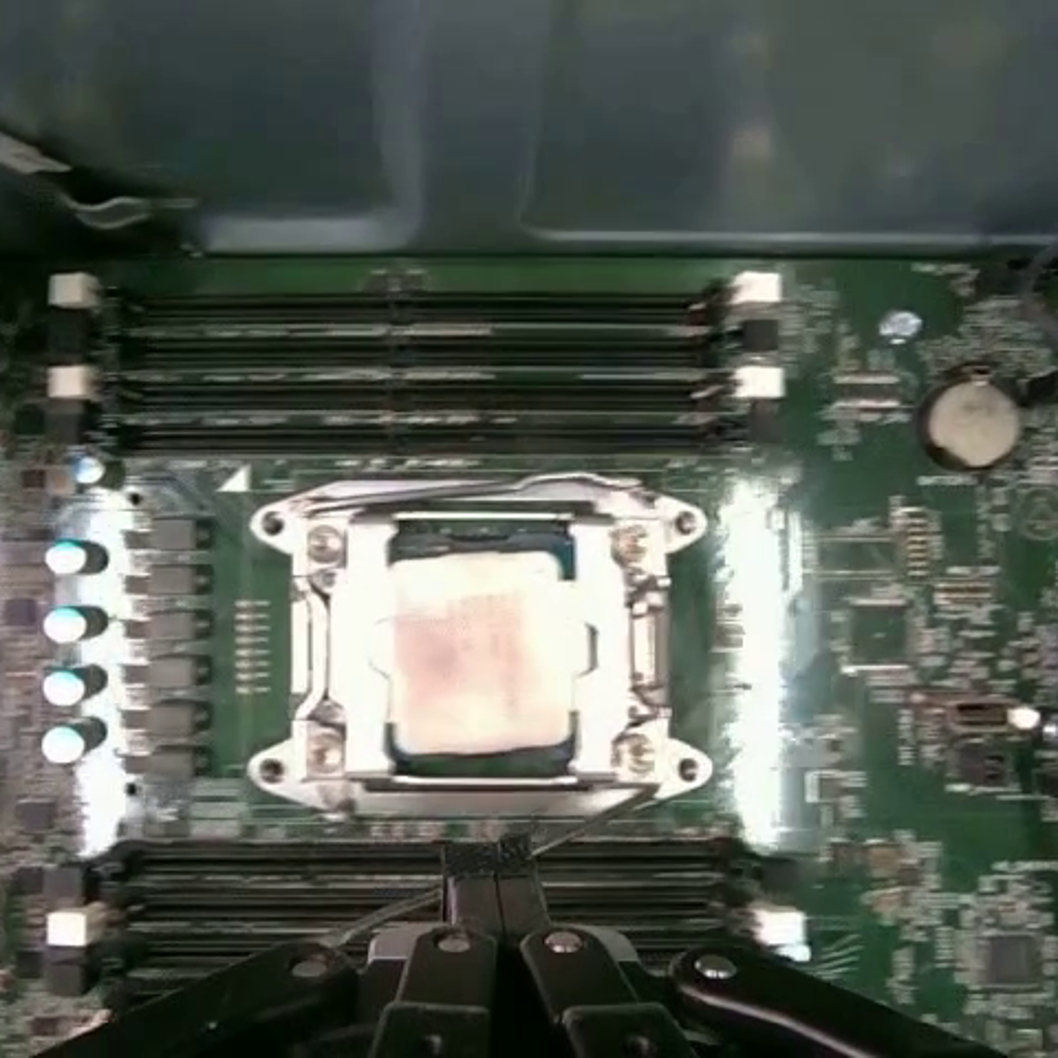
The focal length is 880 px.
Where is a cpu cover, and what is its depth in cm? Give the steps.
Position in the image: (640, 640)
Edge pixels: (292, 644), (666, 644)
Apparent size = 666 − 292 = 374 px
Actual size ≈ 8.3 cm
Depth = focal length × actual size ÷ apparent size = 880 × 8.3 ÷ 374 = 19.5 cm
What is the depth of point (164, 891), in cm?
19.3
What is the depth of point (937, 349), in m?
0.204
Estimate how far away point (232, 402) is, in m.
0.199
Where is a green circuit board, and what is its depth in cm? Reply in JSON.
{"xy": [884, 664], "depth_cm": 20.0}
